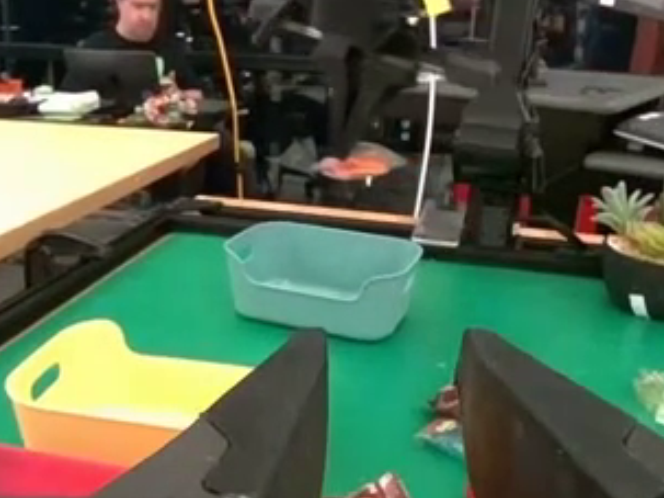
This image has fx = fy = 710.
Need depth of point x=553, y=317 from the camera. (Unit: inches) 24.9
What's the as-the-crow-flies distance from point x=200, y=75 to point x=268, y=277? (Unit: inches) 98.2
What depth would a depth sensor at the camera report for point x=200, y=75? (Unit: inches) 117.2
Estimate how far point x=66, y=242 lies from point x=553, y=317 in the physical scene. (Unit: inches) 18.5
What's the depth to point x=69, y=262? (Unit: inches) 26.2
